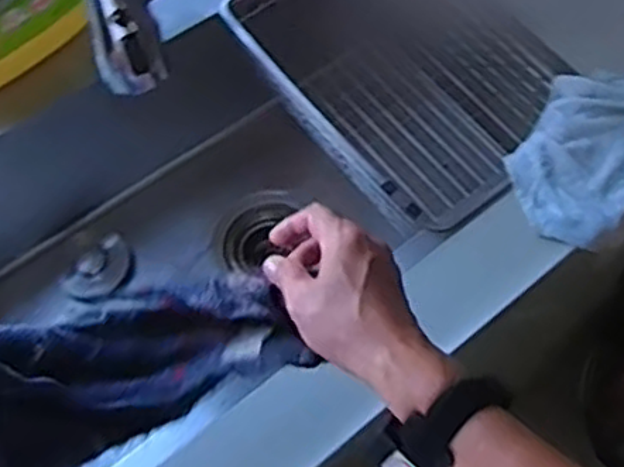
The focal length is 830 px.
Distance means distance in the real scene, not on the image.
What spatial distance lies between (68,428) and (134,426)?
1.63 inches

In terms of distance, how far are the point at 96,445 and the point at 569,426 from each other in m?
0.94

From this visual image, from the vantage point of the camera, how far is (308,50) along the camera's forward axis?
40.93 inches

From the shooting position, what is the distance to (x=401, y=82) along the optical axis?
99.0 centimetres

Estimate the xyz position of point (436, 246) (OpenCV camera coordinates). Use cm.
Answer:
(12.1, 1.1, 78.8)

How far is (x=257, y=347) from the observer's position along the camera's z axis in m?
0.59

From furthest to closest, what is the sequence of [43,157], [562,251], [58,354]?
[43,157], [562,251], [58,354]

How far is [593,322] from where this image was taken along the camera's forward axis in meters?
1.36

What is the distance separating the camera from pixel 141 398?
1.928ft

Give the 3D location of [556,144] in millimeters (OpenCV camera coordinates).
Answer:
(249, -90, 811)

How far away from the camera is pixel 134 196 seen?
106.4 cm

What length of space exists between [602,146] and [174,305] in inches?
17.91

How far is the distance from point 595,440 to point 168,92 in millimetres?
891

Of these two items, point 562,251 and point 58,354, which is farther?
point 562,251

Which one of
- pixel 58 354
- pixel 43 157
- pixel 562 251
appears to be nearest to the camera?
pixel 58 354

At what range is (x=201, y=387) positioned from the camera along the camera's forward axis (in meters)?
0.59

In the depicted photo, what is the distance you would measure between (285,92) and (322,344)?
451 millimetres

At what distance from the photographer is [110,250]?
3.209 feet

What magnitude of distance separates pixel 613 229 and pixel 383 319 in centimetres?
35.6

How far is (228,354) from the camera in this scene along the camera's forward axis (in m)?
0.59

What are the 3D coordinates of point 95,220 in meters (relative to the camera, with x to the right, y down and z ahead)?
(-0.258, -0.020, 1.053)
